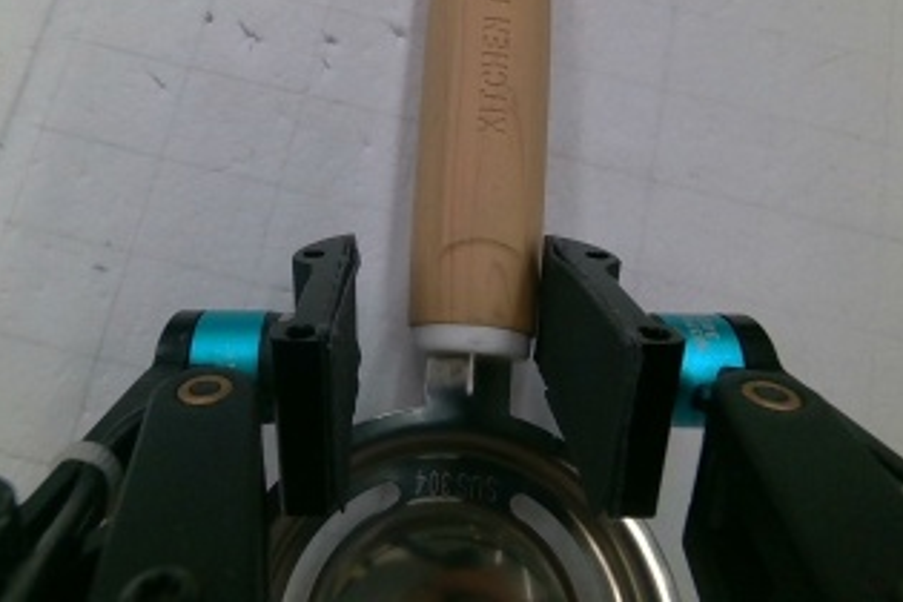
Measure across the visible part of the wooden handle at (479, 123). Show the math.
Real span ≈ 1.9 cm
Endpoints: (422, 120), (545, 128)
Span in the image = sqrt((545 - 422)^2 + (128 - 120)^2) = 123 px
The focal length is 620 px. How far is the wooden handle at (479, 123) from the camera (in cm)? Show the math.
Distance from the camera = focal length * real span / span in the image = 620 * 1.9 / 123 = 9.6 cm
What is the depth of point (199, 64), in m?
0.12
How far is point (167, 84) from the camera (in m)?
0.12
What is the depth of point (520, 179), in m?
0.09
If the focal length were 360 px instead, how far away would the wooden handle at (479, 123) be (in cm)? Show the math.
Distance from the camera = focal length * real span / span in the image = 360 * 1.9 / 123 = 5.6 cm
